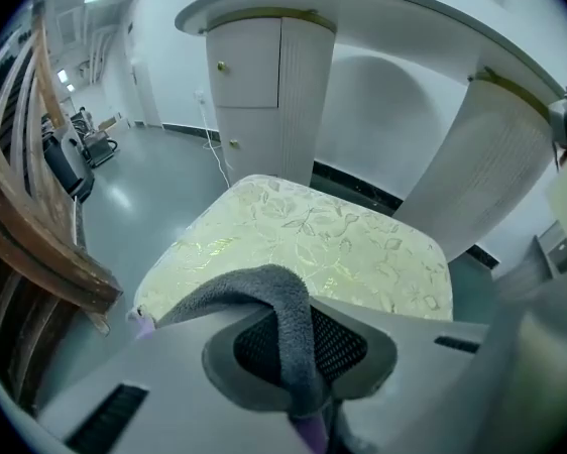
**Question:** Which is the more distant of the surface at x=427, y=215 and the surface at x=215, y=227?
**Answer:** The surface at x=427, y=215.

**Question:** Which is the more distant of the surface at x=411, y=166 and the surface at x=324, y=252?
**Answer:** The surface at x=411, y=166.

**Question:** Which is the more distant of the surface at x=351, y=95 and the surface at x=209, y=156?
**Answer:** The surface at x=209, y=156.

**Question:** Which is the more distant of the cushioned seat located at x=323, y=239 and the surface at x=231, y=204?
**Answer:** The surface at x=231, y=204.

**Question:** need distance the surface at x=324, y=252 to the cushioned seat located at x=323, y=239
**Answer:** About 1.5 cm.

